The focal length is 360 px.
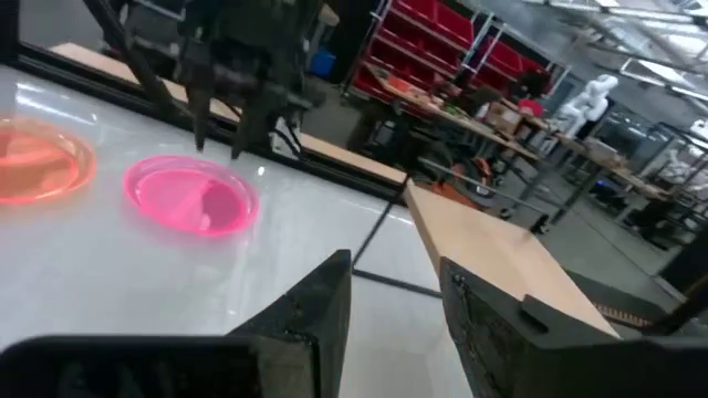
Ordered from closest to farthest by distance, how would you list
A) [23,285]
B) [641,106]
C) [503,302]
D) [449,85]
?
[503,302] < [23,285] < [449,85] < [641,106]

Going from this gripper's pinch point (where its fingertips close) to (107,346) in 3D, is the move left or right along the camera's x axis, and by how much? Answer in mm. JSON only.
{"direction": "left", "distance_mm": 36}

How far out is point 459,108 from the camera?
11.031 feet

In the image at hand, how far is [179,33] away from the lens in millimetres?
299

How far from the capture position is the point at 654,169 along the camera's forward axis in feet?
15.33

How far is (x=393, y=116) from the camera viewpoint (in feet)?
9.36

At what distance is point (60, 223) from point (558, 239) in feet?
13.69

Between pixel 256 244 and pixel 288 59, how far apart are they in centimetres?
21.7

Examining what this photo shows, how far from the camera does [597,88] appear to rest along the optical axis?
2922 mm

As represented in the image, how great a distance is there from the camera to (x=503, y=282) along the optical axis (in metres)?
0.31

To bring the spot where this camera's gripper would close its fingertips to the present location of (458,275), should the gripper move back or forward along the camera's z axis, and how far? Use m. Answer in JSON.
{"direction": "back", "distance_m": 0.022}

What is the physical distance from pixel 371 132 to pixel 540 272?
2506mm

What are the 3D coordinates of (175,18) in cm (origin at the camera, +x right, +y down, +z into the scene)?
(-15.1, -15.3, 29.7)

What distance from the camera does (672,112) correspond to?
4.57m

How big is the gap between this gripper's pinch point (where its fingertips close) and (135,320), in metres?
0.28

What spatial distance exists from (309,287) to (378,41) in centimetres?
388.5

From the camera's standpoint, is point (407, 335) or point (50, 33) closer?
point (407, 335)

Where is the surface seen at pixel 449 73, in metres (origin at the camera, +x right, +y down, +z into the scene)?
(0.985, -1.324, 3.714)

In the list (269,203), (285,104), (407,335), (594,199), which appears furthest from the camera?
(594,199)

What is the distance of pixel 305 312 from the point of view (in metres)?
0.07

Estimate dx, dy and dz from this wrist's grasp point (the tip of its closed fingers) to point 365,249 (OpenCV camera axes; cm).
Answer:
(0.5, 5.3, 41.4)

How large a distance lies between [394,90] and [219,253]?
2667mm

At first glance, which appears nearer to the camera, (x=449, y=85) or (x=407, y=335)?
(x=407, y=335)

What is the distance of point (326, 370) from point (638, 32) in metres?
5.98

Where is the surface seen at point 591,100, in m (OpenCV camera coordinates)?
(1.973, -0.840, 2.960)

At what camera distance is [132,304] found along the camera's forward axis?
29.9 centimetres

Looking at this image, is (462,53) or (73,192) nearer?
(73,192)
